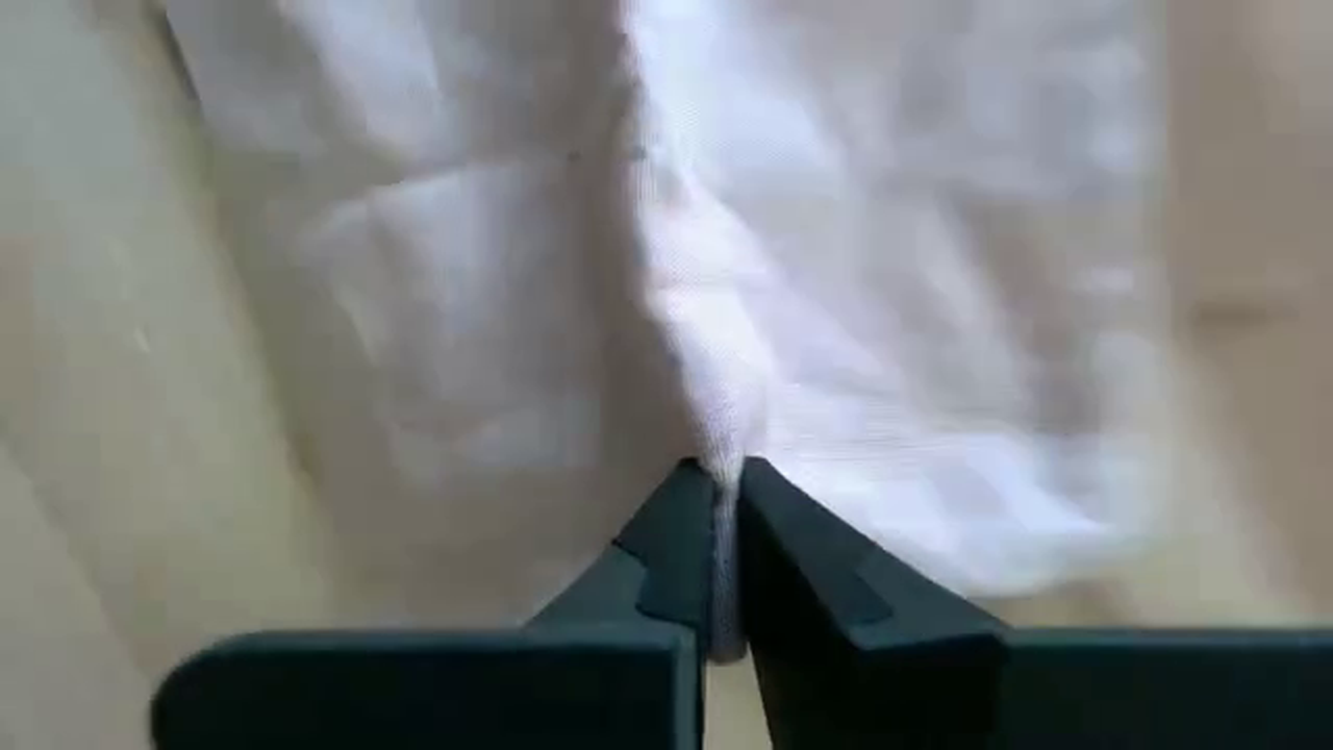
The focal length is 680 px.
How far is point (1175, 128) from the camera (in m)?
0.14
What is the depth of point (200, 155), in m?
0.16
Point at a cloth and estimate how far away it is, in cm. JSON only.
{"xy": [650, 230], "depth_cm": 14.4}
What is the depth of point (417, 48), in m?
0.15
